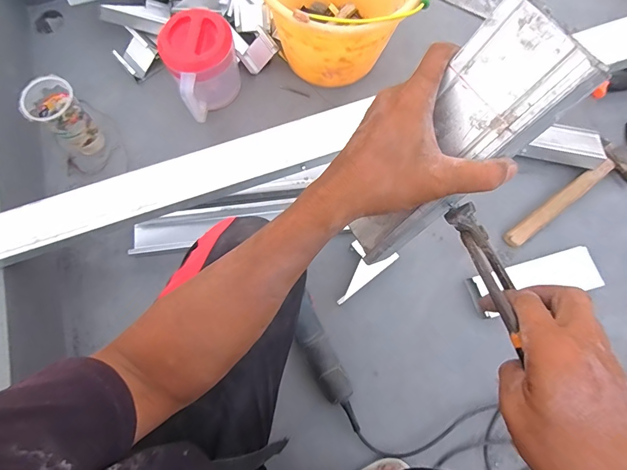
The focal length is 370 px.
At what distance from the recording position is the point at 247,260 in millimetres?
297

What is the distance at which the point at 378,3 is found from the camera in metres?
0.84

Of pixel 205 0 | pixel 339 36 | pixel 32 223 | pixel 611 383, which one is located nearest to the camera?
pixel 611 383

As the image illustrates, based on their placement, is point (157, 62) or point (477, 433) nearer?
point (477, 433)

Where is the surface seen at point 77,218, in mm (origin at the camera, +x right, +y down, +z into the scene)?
(-373, -27, 569)

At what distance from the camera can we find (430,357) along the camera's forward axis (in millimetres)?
679

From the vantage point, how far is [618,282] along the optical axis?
73.2 centimetres

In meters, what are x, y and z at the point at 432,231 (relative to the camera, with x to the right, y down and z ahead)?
(0.224, -0.006, 0.726)

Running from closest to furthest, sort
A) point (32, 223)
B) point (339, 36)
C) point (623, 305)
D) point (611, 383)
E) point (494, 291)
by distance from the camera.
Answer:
point (611, 383)
point (494, 291)
point (32, 223)
point (339, 36)
point (623, 305)

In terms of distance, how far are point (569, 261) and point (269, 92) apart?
687 millimetres

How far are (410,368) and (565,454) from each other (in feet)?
1.56

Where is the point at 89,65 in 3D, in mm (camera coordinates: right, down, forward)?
(-496, -375, 796)

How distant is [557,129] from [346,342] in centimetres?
58.8

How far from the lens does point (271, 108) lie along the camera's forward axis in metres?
0.82

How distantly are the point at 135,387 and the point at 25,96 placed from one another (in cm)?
63.0

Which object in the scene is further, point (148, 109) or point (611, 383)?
point (148, 109)

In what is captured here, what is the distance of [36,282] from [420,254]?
2.293 ft

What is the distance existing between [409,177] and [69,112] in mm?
732

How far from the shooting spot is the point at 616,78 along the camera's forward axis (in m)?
0.84

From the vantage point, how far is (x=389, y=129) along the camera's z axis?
27.5cm

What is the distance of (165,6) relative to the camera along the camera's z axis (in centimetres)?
83.1

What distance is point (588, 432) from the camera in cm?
21.4
